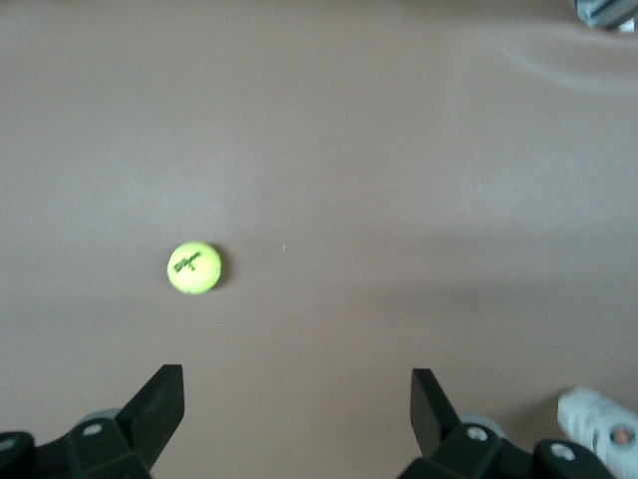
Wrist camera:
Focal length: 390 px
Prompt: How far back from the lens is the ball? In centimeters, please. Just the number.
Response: 49.7

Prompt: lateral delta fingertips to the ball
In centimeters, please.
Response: left by 15.5

